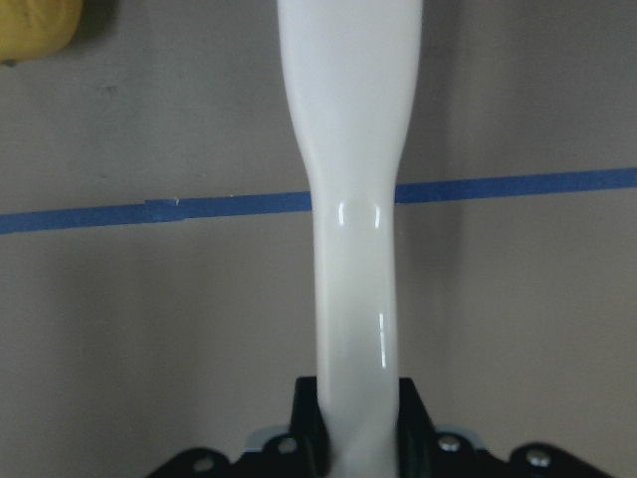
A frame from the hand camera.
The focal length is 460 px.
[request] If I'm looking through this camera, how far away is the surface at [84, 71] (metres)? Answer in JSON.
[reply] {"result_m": 0.201}
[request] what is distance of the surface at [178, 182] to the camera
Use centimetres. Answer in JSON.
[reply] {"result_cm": 22.0}
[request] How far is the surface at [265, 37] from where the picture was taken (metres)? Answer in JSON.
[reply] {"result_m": 0.198}
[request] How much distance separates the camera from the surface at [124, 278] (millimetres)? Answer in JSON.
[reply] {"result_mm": 238}
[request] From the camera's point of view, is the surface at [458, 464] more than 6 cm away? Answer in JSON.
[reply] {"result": true}
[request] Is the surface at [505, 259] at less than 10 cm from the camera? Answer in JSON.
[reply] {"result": false}
